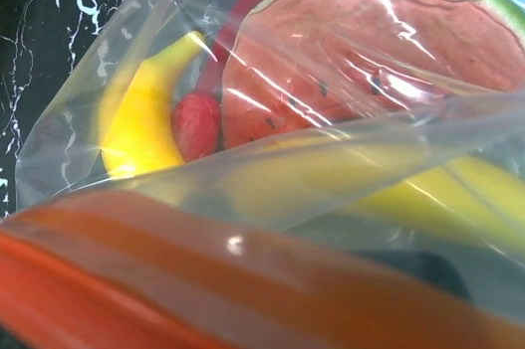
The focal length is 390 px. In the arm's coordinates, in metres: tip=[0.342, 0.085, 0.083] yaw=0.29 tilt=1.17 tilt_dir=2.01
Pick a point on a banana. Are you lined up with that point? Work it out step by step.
Banana: pixel (137, 144)
Where the gripper would land, going straight down: (244, 214)
Gap right in the image: about -0.054 m
Gap up in the image: about 0.037 m
Image right, in the arm's axes = (cos(yaw), sin(yaw)) = (cos(0.29), sin(0.29)) = (0.958, 0.286)
Image up, in the arm's axes = (-sin(yaw), cos(yaw)) = (-0.286, 0.958)
Move = gap right * image right + gap up * image up = -0.054 * (0.958, 0.286) + 0.037 * (-0.286, 0.958) = (-0.062, 0.020) m
New position = tip + move = (0.342, 0.085) + (-0.062, 0.020) = (0.280, 0.105) m
Length of the move = sqrt((-0.062)^2 + 0.020^2) = 0.065 m
Lined up (within 0.02 m)? 0.065 >= 0.02, so no
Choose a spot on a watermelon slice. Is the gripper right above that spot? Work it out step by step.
Watermelon slice: pixel (361, 39)
Where the gripper would land, going straight down: (244, 214)
Gap right in the image: about 0.068 m
Gap up in the image: about 0.091 m
Image right, in the arm's axes = (cos(yaw), sin(yaw)) = (cos(0.29), sin(0.29)) = (0.958, 0.286)
Image up, in the arm's axes = (-sin(yaw), cos(yaw)) = (-0.286, 0.958)
Move = gap right * image right + gap up * image up = 0.068 * (0.958, 0.286) + 0.091 * (-0.286, 0.958) = (0.039, 0.107) m
New position = tip + move = (0.342, 0.085) + (0.039, 0.107) = (0.381, 0.192) m
Length of the move = sqrt(0.039^2 + 0.107^2) = 0.114 m
Lined up (within 0.02 m)? 0.114 >= 0.02, so no
